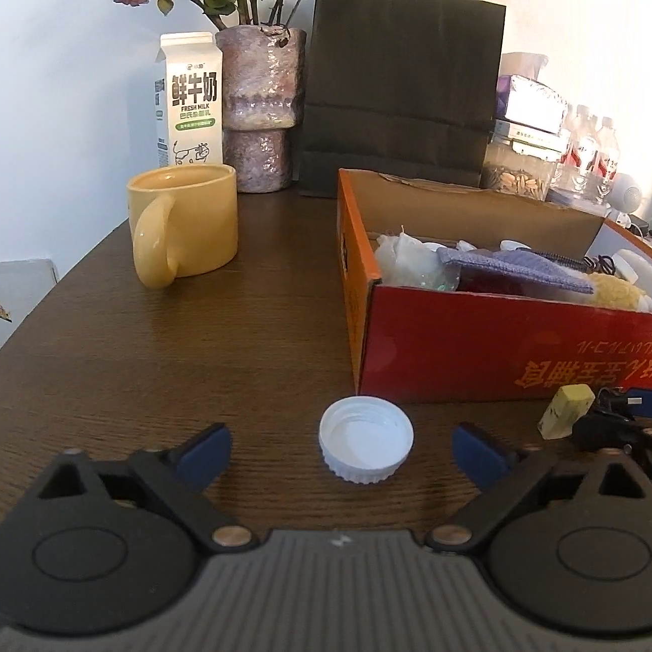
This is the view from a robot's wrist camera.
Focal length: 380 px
Name the wider object in real life: the white bottle cap @ 365,442 or the yellow mug.
the yellow mug
In the camera image, is the milk carton @ 190,101 up or down from the yellow mug?
up
To be at the box @ 496,351, must the vase go farther from the camera or closer to it?
closer
To get to the milk carton @ 190,101, what vertical direction in the photo does the white bottle cap @ 365,442 need to move in?
up
